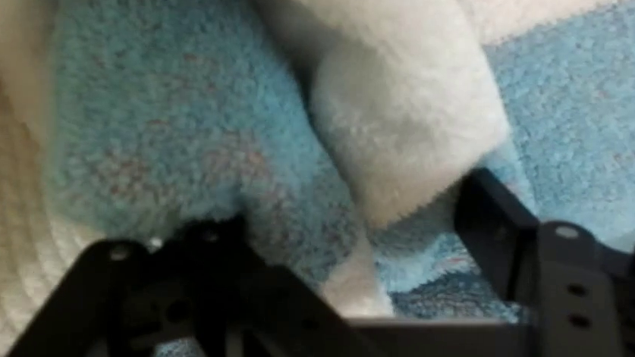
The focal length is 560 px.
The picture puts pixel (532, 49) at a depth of eighteen centimetres.
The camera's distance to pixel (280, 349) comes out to nine centimetres.
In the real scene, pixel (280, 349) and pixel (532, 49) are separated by fourteen centimetres, point to point.
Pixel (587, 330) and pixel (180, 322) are seven centimetres apart.
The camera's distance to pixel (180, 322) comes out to twelve centimetres.
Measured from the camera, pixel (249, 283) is ten centimetres away.
